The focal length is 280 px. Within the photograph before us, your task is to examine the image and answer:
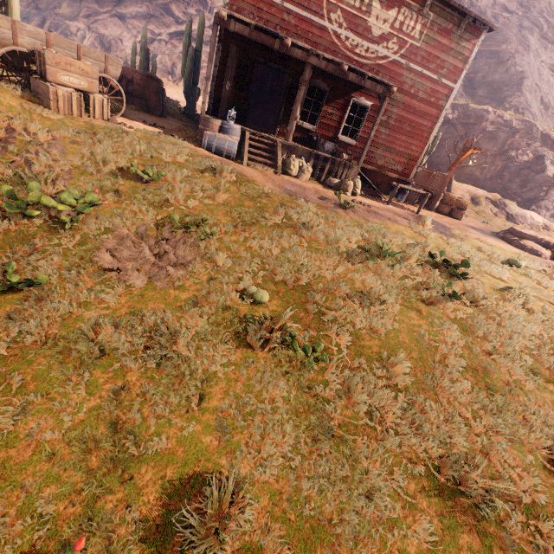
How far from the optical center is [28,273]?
3.69 metres

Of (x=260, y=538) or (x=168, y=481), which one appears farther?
(x=168, y=481)

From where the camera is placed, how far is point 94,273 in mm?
3938

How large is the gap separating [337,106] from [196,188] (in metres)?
8.74

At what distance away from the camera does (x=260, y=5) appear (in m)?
9.59

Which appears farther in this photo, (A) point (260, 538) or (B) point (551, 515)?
(B) point (551, 515)

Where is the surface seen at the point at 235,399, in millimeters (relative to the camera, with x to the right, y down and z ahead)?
(-473, 1379, 3119)

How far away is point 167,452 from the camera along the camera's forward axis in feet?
8.56

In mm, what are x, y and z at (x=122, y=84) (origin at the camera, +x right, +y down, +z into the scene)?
(-6663, -8306, 11945)

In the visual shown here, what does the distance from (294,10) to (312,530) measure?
1379cm

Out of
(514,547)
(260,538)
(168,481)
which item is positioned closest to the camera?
(260,538)

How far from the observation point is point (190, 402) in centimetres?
296

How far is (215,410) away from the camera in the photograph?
2.97 metres

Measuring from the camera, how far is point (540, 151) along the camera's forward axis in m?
23.0

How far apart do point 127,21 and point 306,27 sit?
34.4m

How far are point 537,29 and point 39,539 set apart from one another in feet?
193

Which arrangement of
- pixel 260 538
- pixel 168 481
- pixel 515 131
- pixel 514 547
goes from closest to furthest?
pixel 260 538, pixel 168 481, pixel 514 547, pixel 515 131

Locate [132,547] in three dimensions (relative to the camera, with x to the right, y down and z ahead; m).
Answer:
(-1.07, 2.00, 2.05)

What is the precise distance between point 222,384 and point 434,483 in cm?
251

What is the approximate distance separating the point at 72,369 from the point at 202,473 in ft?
5.77

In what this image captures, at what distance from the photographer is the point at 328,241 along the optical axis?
229 inches

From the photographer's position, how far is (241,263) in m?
4.79
